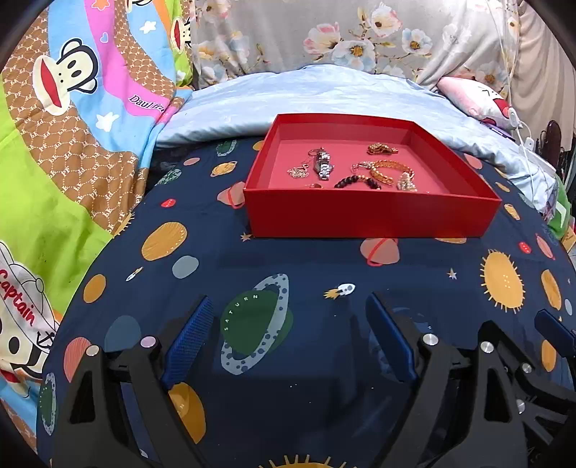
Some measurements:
<question>what's the real distance the bed seen at (288, 259) to the surface at (232, 68)
(in meters) Leave out the unit.</question>
<answer>1.151</answer>
<question>Do you see a red box anywhere? Write 1 for yes and 0 for no.</question>
<answer>1</answer>
